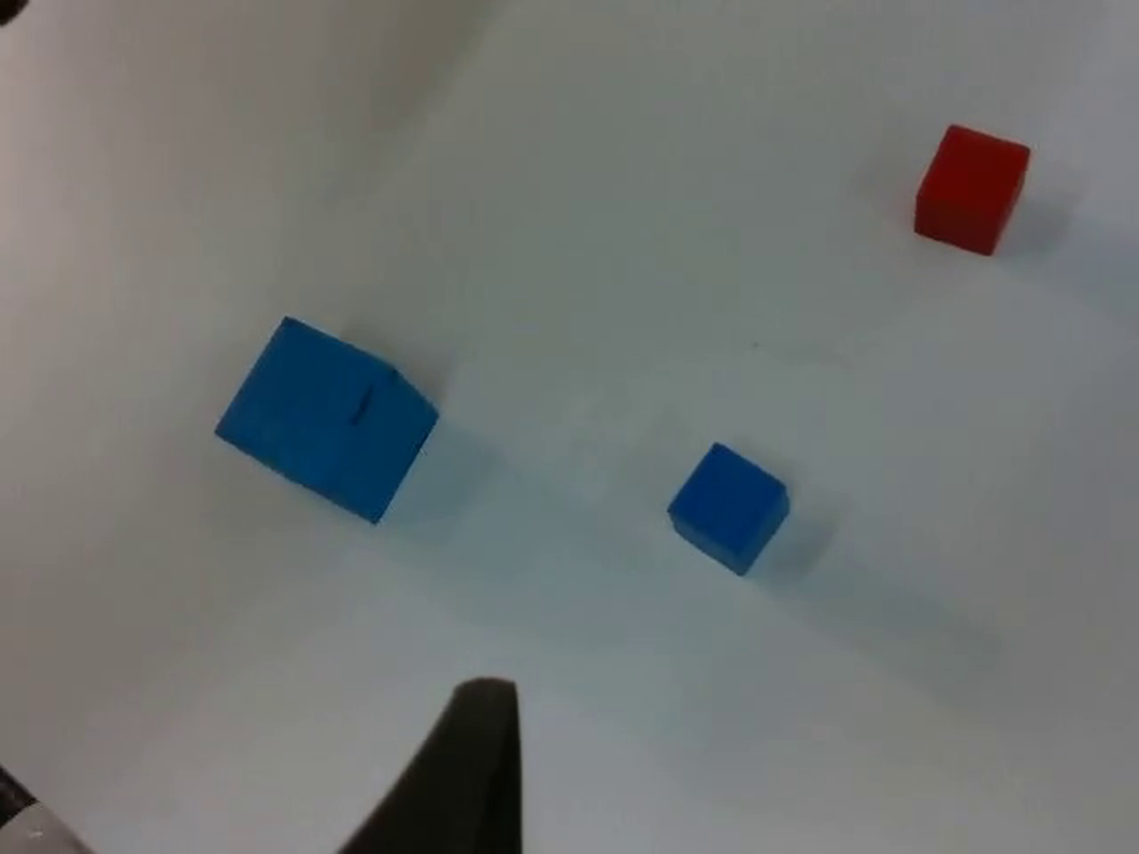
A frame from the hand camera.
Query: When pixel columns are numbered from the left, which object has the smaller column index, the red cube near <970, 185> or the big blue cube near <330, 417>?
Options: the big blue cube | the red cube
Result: the big blue cube
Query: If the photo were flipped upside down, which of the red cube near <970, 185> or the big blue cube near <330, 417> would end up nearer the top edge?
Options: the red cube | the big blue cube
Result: the big blue cube
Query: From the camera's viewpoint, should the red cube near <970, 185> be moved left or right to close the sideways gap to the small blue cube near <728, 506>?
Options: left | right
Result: left
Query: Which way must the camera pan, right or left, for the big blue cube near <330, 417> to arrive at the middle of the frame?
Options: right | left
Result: left
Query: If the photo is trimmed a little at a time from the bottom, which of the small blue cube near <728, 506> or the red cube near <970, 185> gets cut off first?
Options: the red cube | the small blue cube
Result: the small blue cube
